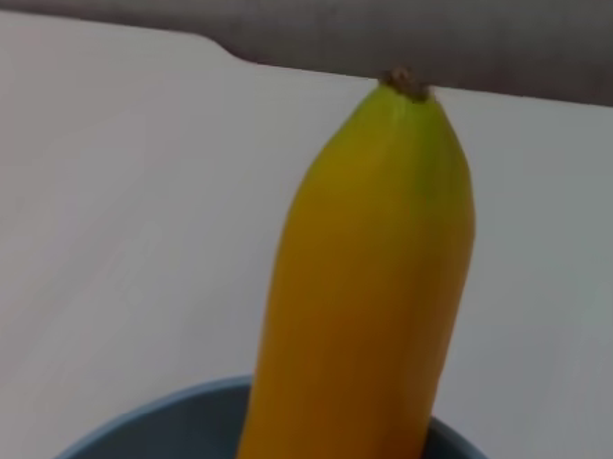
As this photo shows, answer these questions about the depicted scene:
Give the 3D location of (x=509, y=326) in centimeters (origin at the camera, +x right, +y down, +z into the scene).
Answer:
(8.5, 4.1, 34.6)

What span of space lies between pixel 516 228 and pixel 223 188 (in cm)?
15.5

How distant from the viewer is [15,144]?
1.666 ft

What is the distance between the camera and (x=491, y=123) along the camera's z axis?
45.6 cm

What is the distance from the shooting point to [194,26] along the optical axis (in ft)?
1.879

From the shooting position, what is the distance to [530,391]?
0.321 meters

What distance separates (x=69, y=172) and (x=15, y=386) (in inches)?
5.92

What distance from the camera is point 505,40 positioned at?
47.8 centimetres

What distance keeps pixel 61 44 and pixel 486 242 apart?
352 millimetres

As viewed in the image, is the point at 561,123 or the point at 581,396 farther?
the point at 561,123

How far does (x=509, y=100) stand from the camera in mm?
469

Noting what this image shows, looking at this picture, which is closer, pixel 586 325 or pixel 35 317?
pixel 586 325

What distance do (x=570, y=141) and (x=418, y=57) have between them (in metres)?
0.121

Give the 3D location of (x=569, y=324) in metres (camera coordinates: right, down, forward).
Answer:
(0.109, 0.039, 0.343)

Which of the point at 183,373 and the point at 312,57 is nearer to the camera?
the point at 183,373

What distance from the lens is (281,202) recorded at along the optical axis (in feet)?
1.413

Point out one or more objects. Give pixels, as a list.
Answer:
- banana (367, 340)

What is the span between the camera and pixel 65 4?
610mm
